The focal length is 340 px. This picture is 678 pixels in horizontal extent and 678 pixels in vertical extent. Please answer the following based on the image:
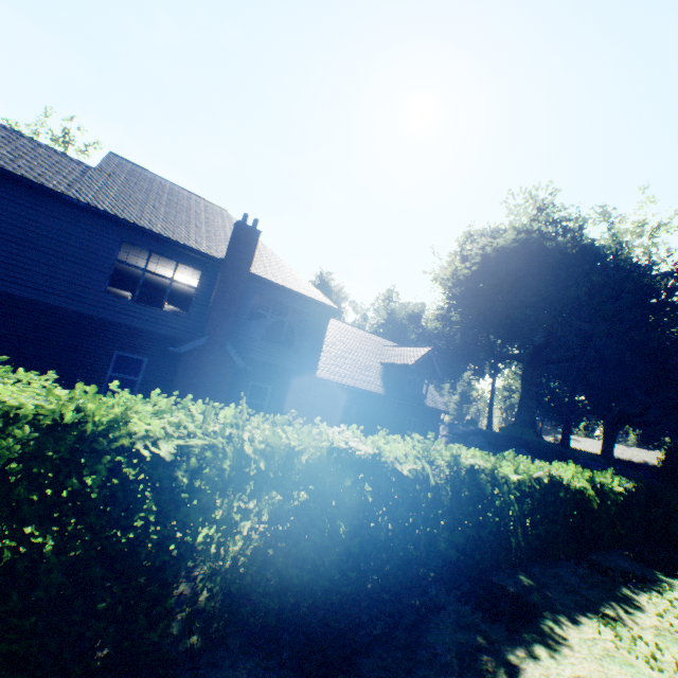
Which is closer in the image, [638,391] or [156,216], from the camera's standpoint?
[156,216]

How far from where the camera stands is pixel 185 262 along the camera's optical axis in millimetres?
12984

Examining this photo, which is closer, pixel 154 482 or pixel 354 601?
pixel 154 482

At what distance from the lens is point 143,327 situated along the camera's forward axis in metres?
12.2

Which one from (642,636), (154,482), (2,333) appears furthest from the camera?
(2,333)

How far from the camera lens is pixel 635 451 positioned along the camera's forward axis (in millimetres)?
54344

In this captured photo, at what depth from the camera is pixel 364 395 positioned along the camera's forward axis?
18.2 meters

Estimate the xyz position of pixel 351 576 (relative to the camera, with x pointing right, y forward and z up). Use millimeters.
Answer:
(177, 4922, -3453)

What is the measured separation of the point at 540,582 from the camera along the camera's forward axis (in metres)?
7.41

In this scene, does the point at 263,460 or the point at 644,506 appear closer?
the point at 263,460

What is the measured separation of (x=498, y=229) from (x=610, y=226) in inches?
491

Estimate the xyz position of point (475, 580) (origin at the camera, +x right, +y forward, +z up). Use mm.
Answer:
(2632, 6555, -4660)

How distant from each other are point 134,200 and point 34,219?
3480mm

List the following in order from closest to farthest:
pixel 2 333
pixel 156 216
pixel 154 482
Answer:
1. pixel 154 482
2. pixel 2 333
3. pixel 156 216

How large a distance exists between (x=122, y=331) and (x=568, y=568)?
1507 centimetres

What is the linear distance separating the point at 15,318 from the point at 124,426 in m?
10.3

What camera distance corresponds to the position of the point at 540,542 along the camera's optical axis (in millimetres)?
8672

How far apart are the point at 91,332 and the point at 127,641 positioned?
10.5 metres

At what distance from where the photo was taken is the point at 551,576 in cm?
786

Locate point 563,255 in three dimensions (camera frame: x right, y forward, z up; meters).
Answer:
(24.17, 36.56, 8.97)

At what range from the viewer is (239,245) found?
1360 cm

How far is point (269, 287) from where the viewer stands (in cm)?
1498

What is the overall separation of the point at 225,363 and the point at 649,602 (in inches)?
541
